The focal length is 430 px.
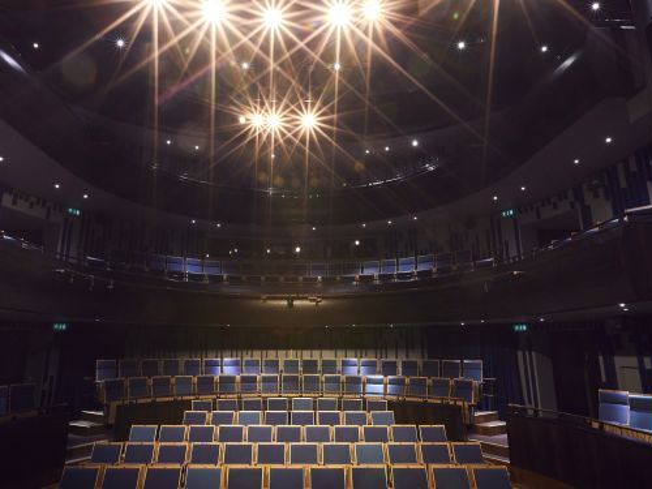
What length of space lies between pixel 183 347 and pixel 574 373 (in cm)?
955

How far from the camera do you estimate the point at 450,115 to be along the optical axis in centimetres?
1242

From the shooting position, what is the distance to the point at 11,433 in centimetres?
606

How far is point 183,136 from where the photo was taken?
12982 mm

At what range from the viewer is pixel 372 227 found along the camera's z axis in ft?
44.7

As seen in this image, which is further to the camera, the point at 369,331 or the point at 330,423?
the point at 369,331

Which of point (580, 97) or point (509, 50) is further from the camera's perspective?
point (509, 50)

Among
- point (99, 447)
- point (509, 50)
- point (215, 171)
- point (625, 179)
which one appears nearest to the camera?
point (99, 447)

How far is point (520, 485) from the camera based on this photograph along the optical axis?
273 inches

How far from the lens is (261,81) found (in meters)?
11.2

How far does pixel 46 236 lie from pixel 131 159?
313 cm

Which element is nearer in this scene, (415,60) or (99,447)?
(99,447)

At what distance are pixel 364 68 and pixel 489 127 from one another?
175 inches

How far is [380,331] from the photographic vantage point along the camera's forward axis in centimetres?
1255

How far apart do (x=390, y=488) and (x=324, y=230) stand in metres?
9.64

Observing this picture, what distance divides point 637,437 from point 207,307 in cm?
898

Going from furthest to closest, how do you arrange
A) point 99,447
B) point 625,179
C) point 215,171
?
point 215,171 > point 625,179 > point 99,447

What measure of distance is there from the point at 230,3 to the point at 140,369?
8.14 metres

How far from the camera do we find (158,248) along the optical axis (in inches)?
500

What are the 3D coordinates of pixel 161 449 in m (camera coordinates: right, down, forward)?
(-2.13, 2.63, 5.47)

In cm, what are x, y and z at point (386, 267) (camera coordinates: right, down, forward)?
(175, 69, 1289)

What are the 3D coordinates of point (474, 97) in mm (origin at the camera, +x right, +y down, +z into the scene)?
(3695, -3714, 11191)

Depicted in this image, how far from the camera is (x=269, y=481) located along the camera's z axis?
474cm
